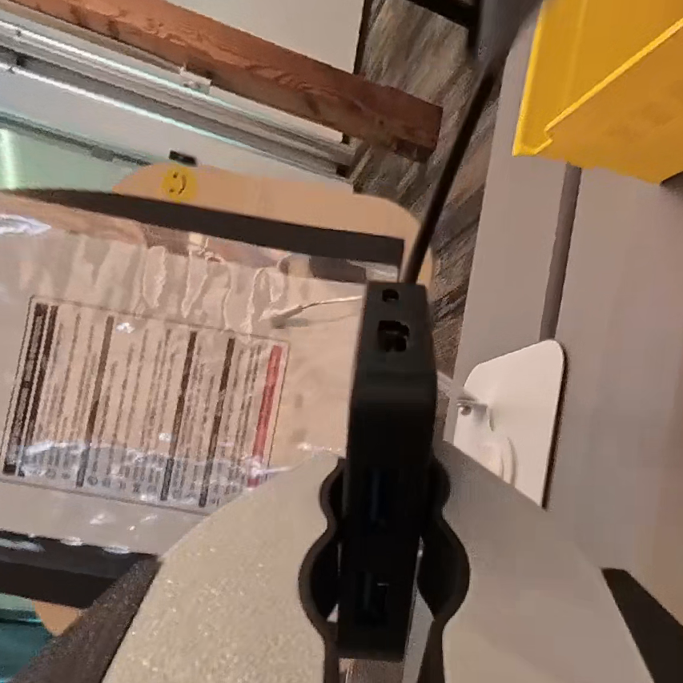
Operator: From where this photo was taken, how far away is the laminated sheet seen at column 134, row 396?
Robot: Its depth is about 456 millimetres.
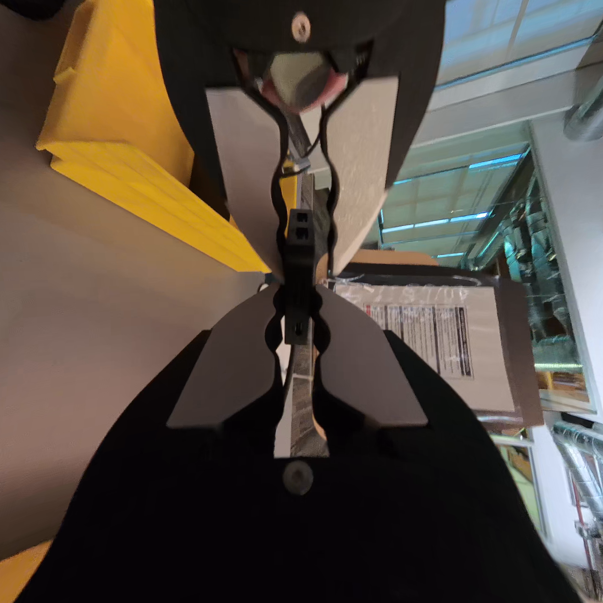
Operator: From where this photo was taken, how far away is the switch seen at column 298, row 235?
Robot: Its depth is about 123 millimetres.
